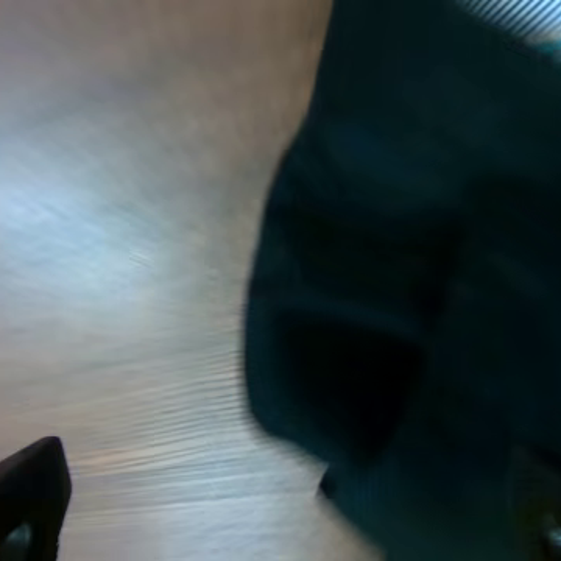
Along the gripper's pointing direction, the black fabric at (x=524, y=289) lies ahead of the fingertips by 8.3 cm.
To center on the black fabric, the arm must translate right.
